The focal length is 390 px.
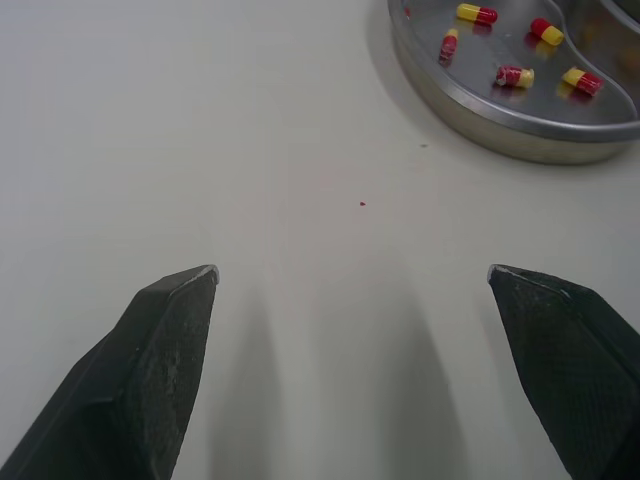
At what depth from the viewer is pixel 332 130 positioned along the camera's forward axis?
6.94 inches

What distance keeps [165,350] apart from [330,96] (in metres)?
0.151

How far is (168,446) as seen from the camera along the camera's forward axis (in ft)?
0.226

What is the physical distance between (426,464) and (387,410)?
0.017m

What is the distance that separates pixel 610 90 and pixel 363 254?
15.9 cm

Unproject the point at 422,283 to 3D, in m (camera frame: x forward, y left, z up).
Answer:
(0.138, -0.035, -0.015)

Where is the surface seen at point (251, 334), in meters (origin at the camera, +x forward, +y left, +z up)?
(0.127, 0.023, -0.030)

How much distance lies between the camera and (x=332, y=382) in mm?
119

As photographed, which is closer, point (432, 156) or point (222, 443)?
point (222, 443)

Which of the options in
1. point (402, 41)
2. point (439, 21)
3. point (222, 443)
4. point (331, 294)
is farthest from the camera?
point (439, 21)

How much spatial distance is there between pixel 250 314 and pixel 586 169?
154mm

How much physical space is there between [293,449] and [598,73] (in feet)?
0.740

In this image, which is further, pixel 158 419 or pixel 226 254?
pixel 226 254

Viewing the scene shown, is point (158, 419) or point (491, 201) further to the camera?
point (491, 201)

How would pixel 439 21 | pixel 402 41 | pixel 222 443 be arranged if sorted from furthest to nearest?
pixel 439 21 > pixel 402 41 > pixel 222 443

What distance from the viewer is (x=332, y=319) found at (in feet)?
0.427

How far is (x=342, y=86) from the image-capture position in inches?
7.57

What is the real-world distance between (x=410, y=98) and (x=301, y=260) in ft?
0.338

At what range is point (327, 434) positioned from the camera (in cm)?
11.2

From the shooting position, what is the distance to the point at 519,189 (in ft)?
0.532

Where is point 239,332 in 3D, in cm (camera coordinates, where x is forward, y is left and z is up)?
(12.7, 2.7, -3.0)

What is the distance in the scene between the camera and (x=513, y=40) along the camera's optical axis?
0.704 feet

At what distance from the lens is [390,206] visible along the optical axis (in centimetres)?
15.5
